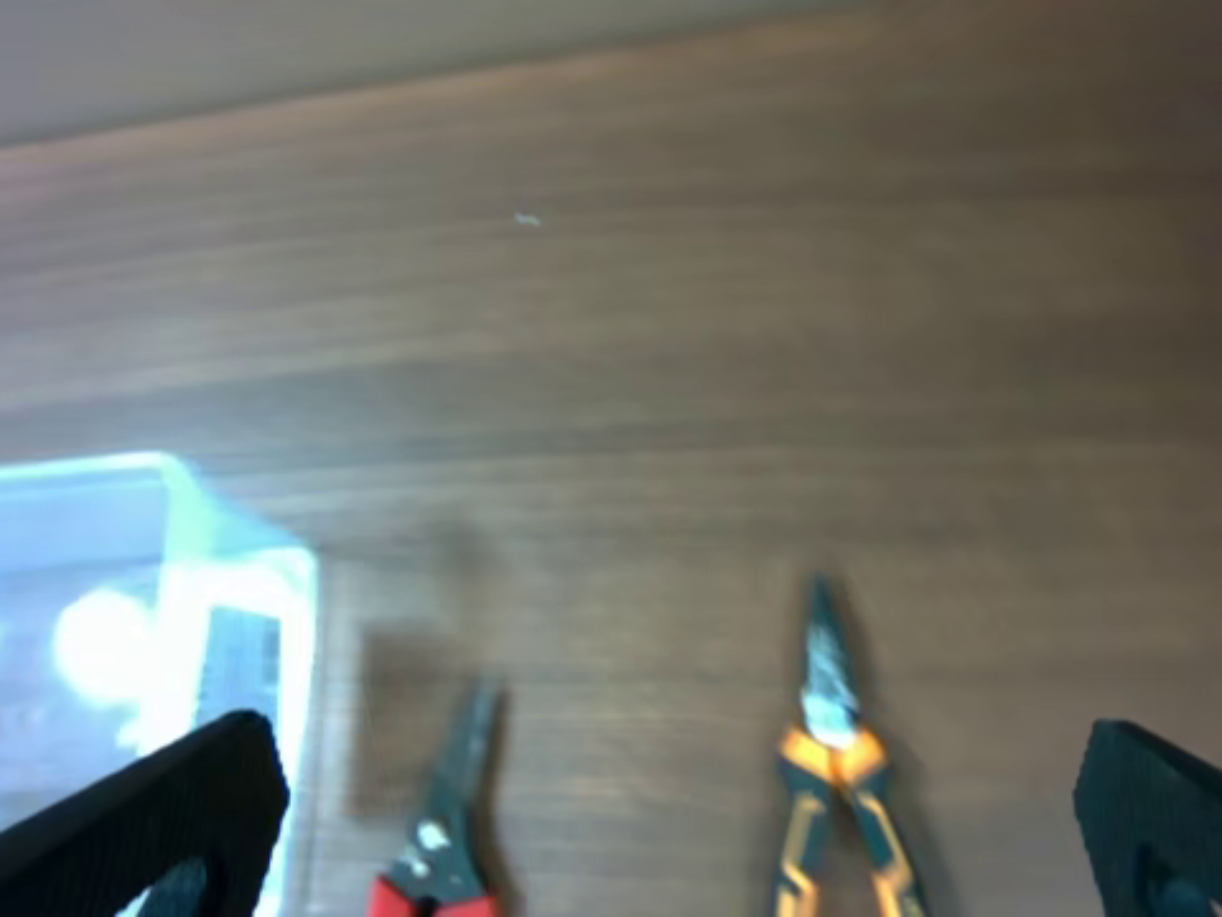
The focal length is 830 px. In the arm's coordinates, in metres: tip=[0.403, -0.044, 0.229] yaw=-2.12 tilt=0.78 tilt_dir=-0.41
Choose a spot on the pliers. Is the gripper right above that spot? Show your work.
Pliers: pixel (833, 760)
Going straight down, the gripper lands at: (765, 755)
Gap right in the picture ≈ 0.025 m
Gap up in the picture ≈ -0.001 m
Picture right, in the arm's axes = (cos(yaw), sin(yaw)) = (cos(-2.12), sin(-2.12)) = (-0.522, -0.853)
Picture up, in the arm's axes = (-sin(yaw), cos(yaw)) = (0.853, -0.522)
Move = gap right × picture right + gap up × picture up = 0.025 × (-0.522, -0.853) + (-0.001) × (0.853, -0.522) = (-0.014, -0.021) m
New position = tip + move = (0.403, -0.044) + (-0.014, -0.021) = (0.389, -0.065) m
Length of the move = √((-0.014)² + (-0.021)²) = 0.025 m
Lined up (within 0.02 m)? 0.025 ≥ 0.02, so no
